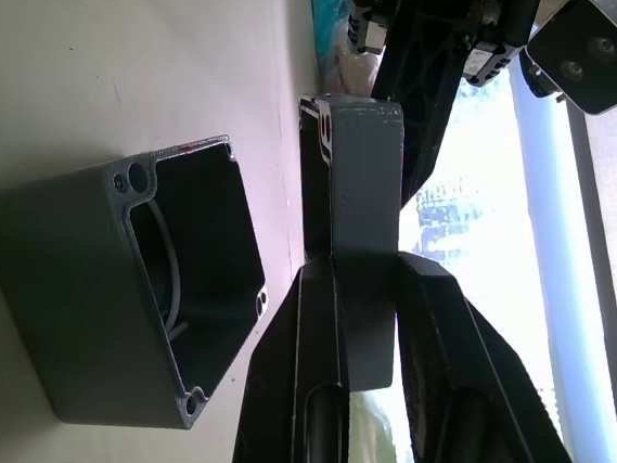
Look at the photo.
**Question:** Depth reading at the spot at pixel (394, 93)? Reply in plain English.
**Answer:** It's about 14.7 centimeters away.

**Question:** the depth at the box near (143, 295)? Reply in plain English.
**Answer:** Roughly 10.5 centimeters from the viewpoint.

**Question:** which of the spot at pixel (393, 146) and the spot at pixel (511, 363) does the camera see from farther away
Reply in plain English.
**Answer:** That would be the spot at pixel (393, 146).

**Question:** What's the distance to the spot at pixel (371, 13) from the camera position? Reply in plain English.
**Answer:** Depth: 15.1 centimeters.

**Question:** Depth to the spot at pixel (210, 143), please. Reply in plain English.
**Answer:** It's 15.1 centimeters away.

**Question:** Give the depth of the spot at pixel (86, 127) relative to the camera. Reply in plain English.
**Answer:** I'd estimate 15.5 centimeters.

